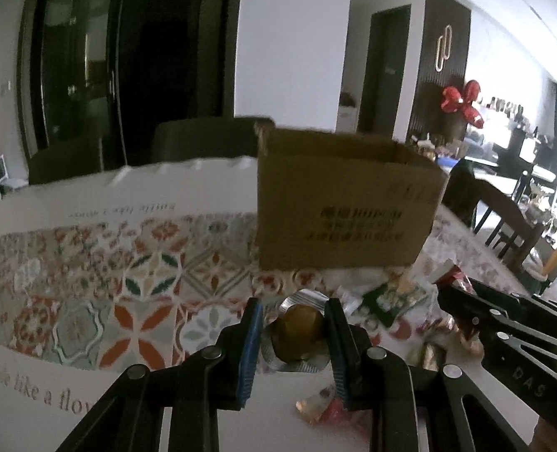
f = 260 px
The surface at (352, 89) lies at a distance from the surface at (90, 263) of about 386.2 cm.
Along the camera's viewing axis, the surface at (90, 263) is 31.1 cm out.
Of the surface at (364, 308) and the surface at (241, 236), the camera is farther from the surface at (241, 236).
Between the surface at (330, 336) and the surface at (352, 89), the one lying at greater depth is the surface at (352, 89).
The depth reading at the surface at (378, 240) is 30.4 cm.
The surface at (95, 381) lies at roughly 17.2 cm from the camera.
